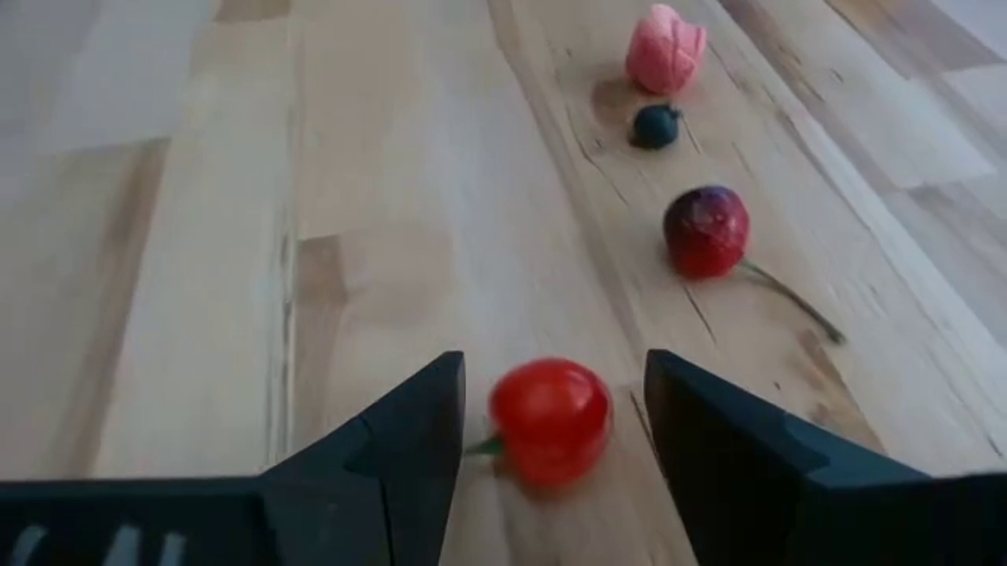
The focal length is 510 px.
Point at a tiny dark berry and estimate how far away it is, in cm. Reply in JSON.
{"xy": [655, 124], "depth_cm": 16.4}
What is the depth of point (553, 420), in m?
0.103
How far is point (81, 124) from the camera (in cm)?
18.3
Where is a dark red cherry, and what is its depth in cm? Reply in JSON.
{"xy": [707, 230], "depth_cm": 13.1}
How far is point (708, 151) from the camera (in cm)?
16.9
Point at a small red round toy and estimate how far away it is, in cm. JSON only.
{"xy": [548, 417], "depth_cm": 10.3}
